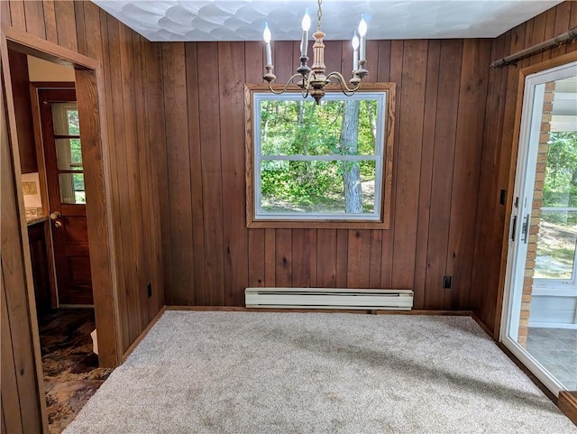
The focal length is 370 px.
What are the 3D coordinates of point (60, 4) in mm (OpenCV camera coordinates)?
(-1261, -1173, 2059)

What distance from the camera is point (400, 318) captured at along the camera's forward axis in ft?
11.7

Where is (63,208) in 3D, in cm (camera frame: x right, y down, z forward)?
(-220, -8, 363)

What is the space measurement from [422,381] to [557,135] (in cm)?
226

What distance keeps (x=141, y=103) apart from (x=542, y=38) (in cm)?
302

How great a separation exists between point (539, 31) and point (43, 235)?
14.8ft

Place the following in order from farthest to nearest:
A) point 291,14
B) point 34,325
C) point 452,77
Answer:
point 452,77, point 291,14, point 34,325

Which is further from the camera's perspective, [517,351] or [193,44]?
[193,44]

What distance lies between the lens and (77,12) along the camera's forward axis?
221 cm

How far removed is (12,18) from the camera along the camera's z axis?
1706 mm

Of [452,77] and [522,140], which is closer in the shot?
[522,140]

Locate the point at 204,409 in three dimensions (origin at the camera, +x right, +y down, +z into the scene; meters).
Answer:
(-0.52, 1.18, 2.28)

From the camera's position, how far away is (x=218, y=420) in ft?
7.17

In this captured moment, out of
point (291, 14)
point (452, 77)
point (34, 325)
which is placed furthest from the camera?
point (452, 77)

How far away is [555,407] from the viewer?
231 cm

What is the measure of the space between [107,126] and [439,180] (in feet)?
9.20

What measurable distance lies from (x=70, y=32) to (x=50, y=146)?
69.1 inches

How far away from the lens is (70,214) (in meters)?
3.64

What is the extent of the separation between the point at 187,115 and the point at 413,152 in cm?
211

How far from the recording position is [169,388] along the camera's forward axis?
2.48 m

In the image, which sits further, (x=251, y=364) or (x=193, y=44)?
(x=193, y=44)

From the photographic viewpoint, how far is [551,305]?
140 inches

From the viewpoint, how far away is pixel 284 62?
3307mm
